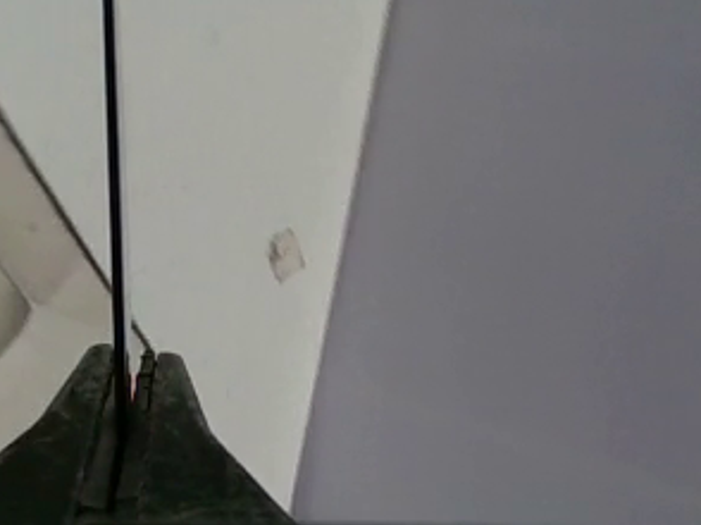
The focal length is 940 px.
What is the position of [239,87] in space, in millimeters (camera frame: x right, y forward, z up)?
(-46, 387, 73)

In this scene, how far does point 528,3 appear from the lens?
1.446 feet

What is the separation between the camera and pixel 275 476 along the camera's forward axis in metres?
0.51

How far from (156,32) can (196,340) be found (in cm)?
13.9

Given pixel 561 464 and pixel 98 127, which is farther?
pixel 561 464

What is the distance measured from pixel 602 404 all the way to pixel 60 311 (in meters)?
0.25

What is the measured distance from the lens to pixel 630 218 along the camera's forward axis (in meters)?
0.43

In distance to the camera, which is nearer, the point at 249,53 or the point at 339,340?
the point at 249,53

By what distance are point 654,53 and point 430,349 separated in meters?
0.17

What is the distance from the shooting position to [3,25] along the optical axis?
10.94 inches

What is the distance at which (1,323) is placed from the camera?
30.8 cm

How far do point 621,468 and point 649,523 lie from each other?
0.084 ft

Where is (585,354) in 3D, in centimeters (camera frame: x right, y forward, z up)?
(10.3, 44.6, -4.1)

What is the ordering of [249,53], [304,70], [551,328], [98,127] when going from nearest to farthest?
1. [98,127]
2. [249,53]
3. [304,70]
4. [551,328]

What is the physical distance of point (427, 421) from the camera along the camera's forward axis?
488 millimetres

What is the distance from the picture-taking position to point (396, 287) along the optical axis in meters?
0.49

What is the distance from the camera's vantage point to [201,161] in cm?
38.0

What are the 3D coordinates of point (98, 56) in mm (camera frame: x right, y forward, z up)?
(-87, 316, 72)

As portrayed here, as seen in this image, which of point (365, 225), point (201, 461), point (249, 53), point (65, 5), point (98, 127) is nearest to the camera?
point (201, 461)

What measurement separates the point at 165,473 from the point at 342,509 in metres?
0.44

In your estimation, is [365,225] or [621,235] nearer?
[621,235]

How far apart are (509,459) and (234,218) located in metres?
0.18

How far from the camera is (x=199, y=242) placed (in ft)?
1.29
